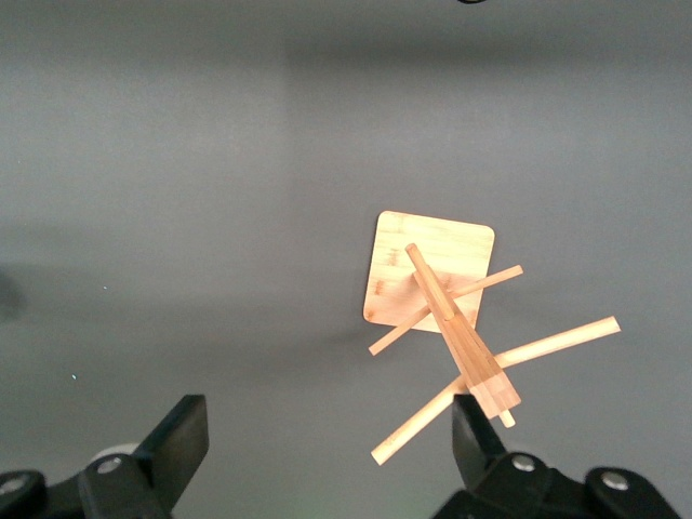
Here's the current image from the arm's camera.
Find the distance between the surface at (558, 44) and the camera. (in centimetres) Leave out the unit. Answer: 54.0
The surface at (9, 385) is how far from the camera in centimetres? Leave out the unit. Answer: 64.8
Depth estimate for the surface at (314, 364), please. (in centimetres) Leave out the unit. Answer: 62.9
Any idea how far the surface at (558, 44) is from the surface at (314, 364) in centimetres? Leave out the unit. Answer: 55.3
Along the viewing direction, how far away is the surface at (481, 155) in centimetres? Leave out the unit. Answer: 56.8
